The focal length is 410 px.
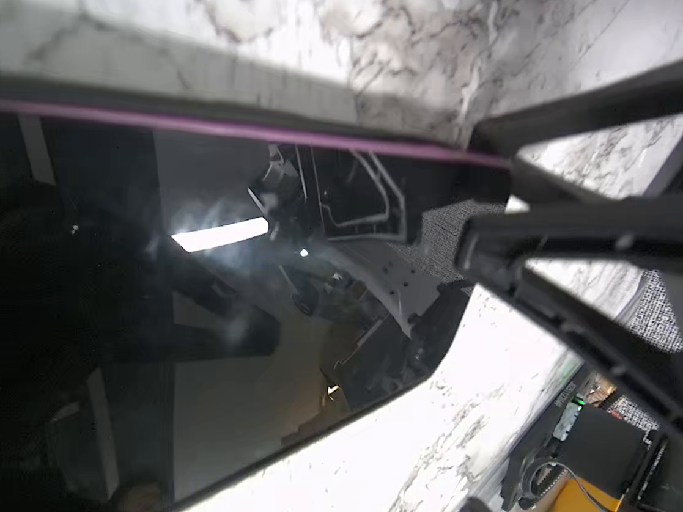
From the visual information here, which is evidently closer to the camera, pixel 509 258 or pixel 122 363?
pixel 122 363

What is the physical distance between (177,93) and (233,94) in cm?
1.1

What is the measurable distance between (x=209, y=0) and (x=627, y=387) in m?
0.122

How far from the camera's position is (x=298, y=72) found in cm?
8.4

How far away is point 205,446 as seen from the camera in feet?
0.278

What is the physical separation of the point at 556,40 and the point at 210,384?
165 millimetres

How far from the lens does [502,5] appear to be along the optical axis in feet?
0.427

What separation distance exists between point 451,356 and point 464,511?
0.102 meters

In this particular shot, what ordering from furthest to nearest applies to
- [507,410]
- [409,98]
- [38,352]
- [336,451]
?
[507,410]
[336,451]
[409,98]
[38,352]

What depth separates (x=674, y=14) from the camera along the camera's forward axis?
0.267 meters

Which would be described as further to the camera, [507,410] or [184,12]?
[507,410]

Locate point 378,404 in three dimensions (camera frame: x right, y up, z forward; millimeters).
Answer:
(12, -47, 136)

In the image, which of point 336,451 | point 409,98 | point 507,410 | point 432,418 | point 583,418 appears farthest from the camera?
point 583,418

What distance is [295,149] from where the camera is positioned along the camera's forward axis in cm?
8.2

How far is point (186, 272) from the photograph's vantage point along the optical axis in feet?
0.236

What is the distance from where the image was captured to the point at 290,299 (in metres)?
0.092

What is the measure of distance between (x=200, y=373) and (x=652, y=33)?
0.290m

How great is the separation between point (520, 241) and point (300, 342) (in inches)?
2.20

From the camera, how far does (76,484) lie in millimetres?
65

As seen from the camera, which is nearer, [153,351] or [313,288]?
[153,351]

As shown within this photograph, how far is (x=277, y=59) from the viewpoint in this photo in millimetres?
80

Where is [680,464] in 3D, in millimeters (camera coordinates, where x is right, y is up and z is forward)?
(262, -152, 329)

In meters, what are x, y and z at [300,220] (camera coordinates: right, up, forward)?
(-0.009, 0.007, 0.088)
